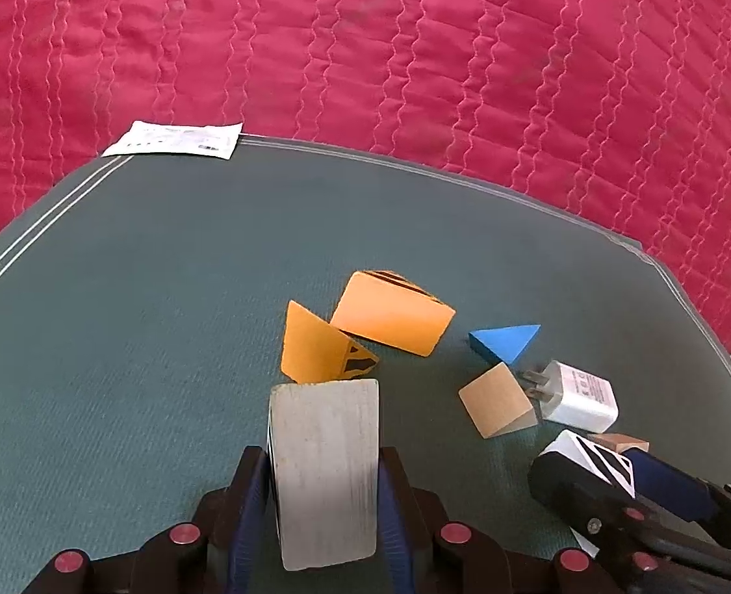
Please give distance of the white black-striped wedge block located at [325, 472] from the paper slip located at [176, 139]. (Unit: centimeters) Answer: 42.9 centimeters
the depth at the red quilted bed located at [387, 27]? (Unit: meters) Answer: 0.427 meters
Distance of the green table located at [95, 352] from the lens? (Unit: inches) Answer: 6.2 inches
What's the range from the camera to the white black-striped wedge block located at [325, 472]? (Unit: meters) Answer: 0.103 meters
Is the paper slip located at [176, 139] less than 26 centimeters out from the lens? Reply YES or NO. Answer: NO
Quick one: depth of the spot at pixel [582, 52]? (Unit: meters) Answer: 0.422 meters
